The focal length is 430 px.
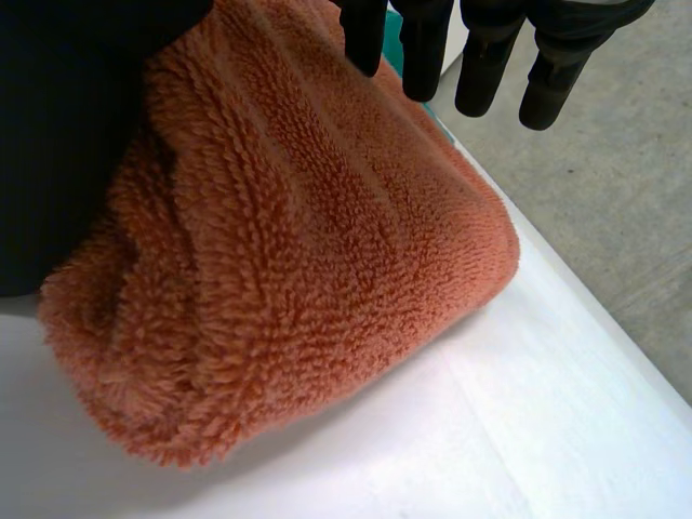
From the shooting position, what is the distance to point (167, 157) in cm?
7.9

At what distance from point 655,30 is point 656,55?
4.3cm

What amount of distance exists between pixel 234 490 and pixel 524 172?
0.766m

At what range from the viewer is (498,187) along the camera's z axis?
76.1 centimetres

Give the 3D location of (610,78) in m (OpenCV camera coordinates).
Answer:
(0.428, -0.284, 0.673)

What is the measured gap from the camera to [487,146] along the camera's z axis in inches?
31.75

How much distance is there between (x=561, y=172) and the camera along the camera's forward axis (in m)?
0.699

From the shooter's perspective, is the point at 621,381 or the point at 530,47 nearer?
the point at 621,381

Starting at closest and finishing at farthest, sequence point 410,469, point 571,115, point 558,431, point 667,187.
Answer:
1. point 410,469
2. point 558,431
3. point 667,187
4. point 571,115

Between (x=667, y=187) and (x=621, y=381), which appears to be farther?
(x=667, y=187)

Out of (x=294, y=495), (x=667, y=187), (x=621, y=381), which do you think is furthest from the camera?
(x=667, y=187)

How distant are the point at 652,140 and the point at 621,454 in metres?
0.557

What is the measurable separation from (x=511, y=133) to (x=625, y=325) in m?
0.380

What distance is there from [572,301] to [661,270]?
0.758ft

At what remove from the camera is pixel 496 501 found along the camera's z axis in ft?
0.459

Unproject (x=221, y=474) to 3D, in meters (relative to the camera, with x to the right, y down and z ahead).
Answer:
(-0.025, 0.046, 0.089)

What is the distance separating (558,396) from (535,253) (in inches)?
12.38

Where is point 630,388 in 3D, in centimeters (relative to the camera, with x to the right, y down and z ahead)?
(24.8, 11.4, 36.3)

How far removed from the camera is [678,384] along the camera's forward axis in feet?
1.790

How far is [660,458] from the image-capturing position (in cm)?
28.0

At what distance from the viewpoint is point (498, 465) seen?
155 mm

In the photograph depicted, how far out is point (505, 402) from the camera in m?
0.191

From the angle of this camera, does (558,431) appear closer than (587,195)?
Yes
